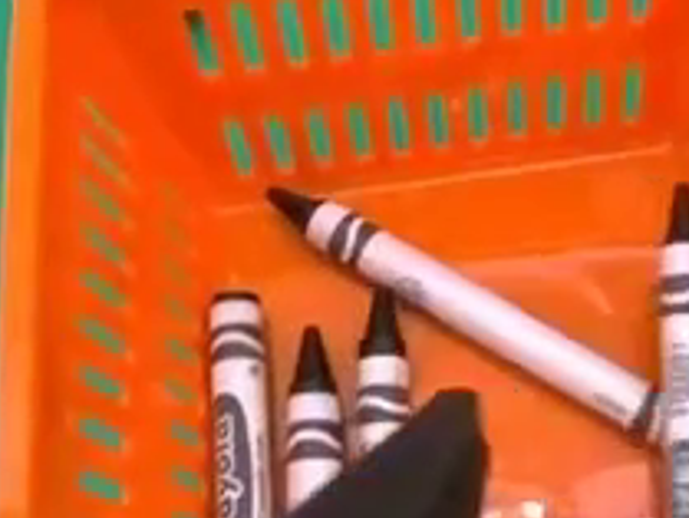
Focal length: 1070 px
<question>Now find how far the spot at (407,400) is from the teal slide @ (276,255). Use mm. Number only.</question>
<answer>Not found.</answer>
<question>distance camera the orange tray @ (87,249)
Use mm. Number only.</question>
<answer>157</answer>
